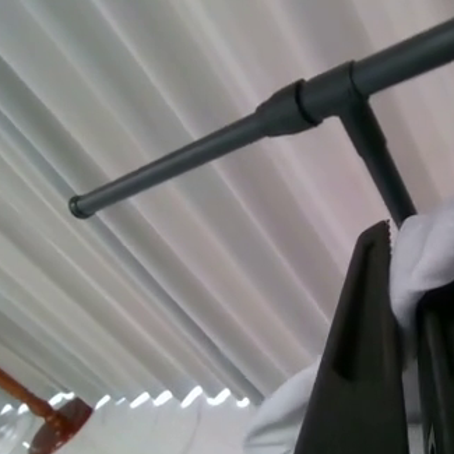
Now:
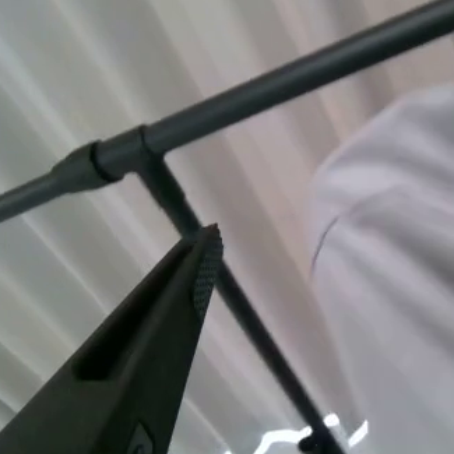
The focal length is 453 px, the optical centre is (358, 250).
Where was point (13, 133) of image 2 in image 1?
[191, 68]
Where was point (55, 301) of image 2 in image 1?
[221, 225]
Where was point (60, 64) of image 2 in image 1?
out of view
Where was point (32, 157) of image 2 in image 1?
[206, 91]
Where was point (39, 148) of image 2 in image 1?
[212, 82]
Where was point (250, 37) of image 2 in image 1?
out of view
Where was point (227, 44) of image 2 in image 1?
out of view
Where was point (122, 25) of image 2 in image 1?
out of view
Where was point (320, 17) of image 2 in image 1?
out of view
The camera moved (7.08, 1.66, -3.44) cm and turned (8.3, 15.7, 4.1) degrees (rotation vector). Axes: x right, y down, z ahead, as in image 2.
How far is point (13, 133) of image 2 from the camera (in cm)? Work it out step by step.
Same point in image 1: (191, 68)
Lens distortion: too large to triangulate
Depth ≈ 100.1 cm
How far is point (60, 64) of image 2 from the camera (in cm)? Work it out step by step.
Same point in image 1: out of view, so can't triangulate
Depth ≈ 92.4 cm
